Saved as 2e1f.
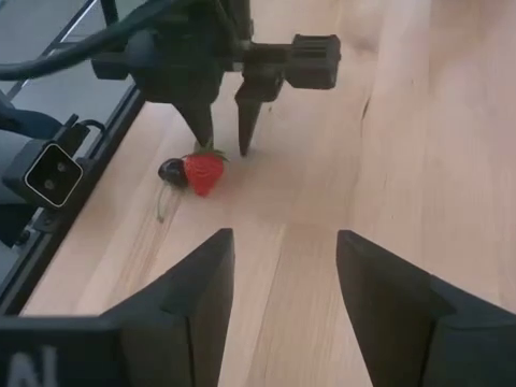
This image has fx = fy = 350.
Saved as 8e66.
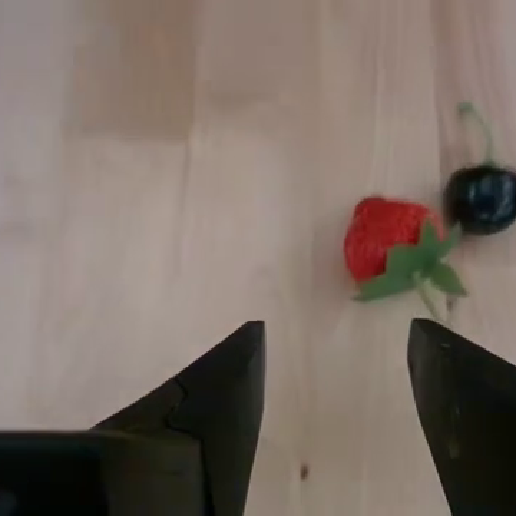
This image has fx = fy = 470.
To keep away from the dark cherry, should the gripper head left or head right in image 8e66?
left

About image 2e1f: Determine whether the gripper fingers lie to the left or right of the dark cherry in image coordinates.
right

